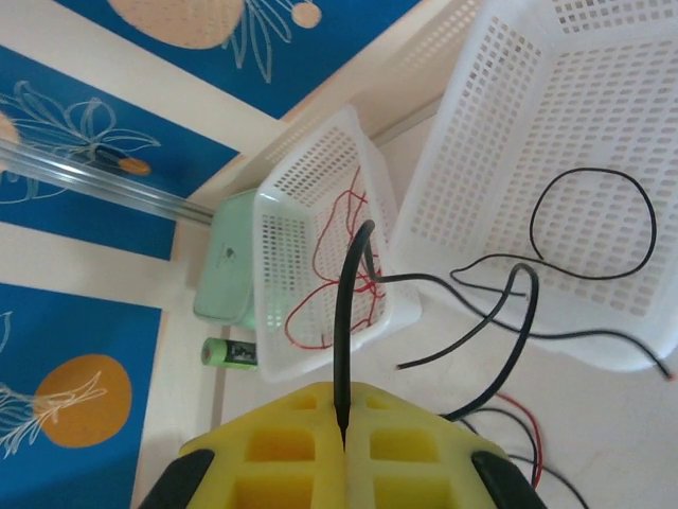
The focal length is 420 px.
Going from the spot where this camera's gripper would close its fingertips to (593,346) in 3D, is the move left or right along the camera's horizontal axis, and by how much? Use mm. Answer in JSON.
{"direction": "right", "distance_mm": 177}

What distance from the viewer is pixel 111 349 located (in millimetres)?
805

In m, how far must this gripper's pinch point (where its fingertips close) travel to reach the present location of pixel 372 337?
0.357

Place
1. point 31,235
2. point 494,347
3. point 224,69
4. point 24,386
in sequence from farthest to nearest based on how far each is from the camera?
1. point 31,235
2. point 24,386
3. point 224,69
4. point 494,347

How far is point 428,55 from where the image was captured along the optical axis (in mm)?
560

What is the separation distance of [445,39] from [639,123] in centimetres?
25.9

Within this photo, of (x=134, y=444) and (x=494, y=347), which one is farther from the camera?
(x=134, y=444)

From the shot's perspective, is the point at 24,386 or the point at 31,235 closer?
the point at 24,386

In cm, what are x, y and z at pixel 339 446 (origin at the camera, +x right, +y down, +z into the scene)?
(0.0, 3.0, 6.5)

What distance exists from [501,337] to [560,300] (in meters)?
0.073

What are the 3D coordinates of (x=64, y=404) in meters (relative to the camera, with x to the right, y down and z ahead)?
(-0.484, 0.266, 0.731)

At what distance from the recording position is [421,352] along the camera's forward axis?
1.691 feet

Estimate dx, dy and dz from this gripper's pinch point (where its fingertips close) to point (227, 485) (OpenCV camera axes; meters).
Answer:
(-0.016, -0.002, -0.037)

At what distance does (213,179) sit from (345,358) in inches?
33.39

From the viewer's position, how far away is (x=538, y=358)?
0.408 m

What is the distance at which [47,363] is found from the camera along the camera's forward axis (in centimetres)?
72.9

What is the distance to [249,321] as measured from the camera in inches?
28.23

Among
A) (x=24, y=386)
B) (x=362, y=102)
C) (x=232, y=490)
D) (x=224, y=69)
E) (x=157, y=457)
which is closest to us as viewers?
(x=232, y=490)

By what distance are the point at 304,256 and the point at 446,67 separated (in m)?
0.362

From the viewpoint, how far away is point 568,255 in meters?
0.406

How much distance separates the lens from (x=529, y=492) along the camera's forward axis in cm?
5.4

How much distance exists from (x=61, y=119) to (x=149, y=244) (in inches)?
11.90

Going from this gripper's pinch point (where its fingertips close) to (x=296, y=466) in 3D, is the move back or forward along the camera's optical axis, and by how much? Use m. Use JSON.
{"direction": "back", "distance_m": 0.033}

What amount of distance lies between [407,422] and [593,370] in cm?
37.7

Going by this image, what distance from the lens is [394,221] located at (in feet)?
1.791

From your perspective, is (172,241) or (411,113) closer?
(411,113)

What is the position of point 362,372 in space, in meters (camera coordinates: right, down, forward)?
(0.036, 0.164, 0.580)
